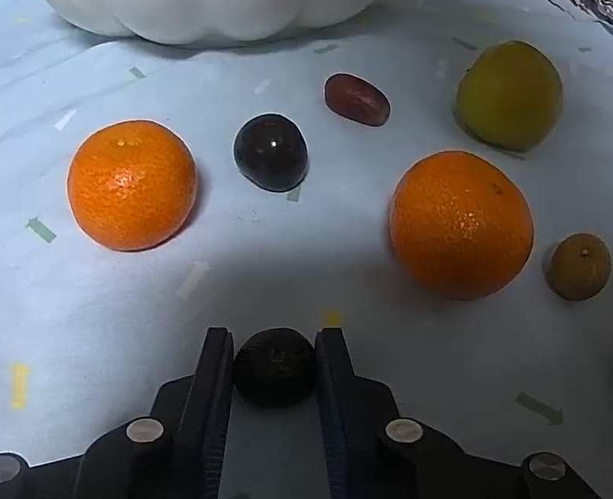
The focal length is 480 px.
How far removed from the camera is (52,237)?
6.16 inches

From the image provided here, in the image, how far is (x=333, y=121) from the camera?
0.668 ft

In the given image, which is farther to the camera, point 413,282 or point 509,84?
point 509,84

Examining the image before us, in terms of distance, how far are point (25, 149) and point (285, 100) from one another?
12.4 cm

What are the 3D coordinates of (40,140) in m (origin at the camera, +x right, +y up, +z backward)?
(-0.123, 0.049, -0.191)

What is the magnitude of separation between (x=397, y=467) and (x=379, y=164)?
0.433ft

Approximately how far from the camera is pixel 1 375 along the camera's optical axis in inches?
4.71

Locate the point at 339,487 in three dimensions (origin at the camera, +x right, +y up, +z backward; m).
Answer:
(0.006, -0.042, -0.077)

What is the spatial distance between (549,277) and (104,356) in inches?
5.77

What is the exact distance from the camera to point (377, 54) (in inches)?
9.62

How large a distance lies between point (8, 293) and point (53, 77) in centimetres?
14.6

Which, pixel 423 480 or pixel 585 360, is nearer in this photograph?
pixel 423 480

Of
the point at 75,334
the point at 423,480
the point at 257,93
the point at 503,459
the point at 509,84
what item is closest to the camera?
the point at 423,480

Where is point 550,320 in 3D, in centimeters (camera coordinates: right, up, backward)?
(8.0, -2.4, -13.9)

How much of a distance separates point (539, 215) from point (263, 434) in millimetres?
129

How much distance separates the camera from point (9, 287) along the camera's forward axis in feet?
0.461

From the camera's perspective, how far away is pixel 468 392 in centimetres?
12.5

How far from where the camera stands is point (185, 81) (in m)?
0.222

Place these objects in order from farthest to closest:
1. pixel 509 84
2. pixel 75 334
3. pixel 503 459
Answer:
pixel 509 84 → pixel 75 334 → pixel 503 459

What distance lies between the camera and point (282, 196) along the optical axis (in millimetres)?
173

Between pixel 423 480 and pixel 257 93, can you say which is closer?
pixel 423 480

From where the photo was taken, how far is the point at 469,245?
0.125 metres

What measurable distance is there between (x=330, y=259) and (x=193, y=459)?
9.0 cm
